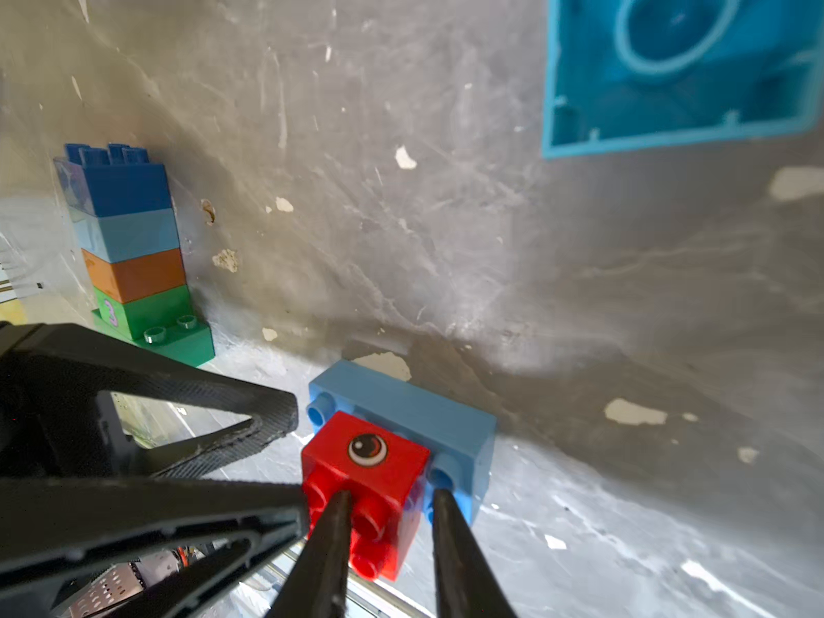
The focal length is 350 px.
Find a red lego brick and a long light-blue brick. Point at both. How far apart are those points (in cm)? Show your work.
Red lego brick: at (360, 455), depth ≈ 9.4 cm
Long light-blue brick: at (414, 406), depth ≈ 11.2 cm
Offset across the image ≈ 1.8 cm
Depth offset = 11.2 - 9.4 = 1.8 cm
Straight-line distance = √(offset across the image² + depth offset²) = √(1.8² + 1.8²) = 2.5 cm
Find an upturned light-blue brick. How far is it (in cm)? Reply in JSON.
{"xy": [682, 69], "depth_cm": 5.0}
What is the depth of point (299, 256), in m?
0.134
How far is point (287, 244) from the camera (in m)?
0.135
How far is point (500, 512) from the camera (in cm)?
12.1
